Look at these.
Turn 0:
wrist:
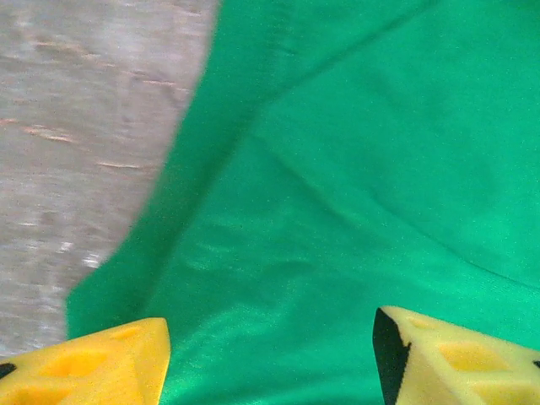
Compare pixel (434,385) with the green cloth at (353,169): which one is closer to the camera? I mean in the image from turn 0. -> Pixel (434,385).
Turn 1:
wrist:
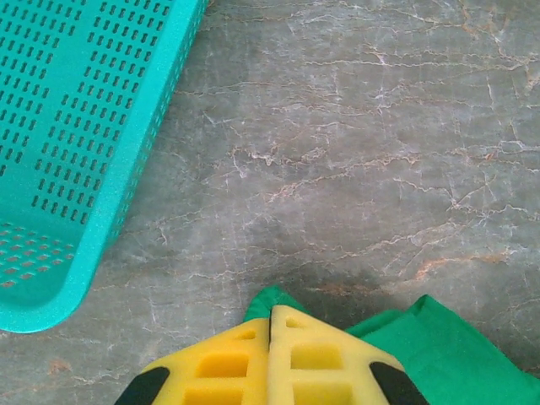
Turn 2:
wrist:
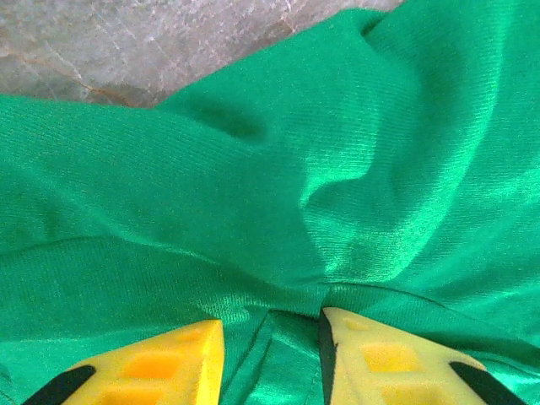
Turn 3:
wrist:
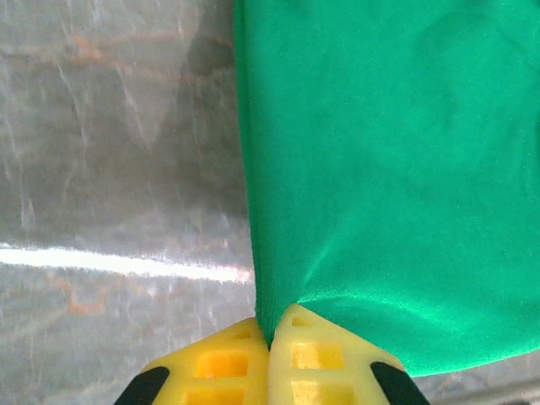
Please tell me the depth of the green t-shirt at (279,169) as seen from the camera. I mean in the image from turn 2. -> 6.7 cm.
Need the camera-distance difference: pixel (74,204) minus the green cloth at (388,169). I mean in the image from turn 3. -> -5.6 cm.
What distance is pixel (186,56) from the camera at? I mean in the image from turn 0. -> 10.3 cm.
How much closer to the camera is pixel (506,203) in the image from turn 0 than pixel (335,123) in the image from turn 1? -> 16.8 cm.
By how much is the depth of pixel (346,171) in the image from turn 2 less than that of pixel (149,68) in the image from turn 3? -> 5.6 cm.
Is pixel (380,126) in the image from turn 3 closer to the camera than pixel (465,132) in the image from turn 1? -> Yes.
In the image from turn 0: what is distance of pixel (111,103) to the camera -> 10.3 cm.
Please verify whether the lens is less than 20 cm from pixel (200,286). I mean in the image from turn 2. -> Yes.
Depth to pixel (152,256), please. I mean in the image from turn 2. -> 8.5 cm.
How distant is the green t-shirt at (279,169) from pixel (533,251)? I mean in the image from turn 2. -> 7.0 cm.
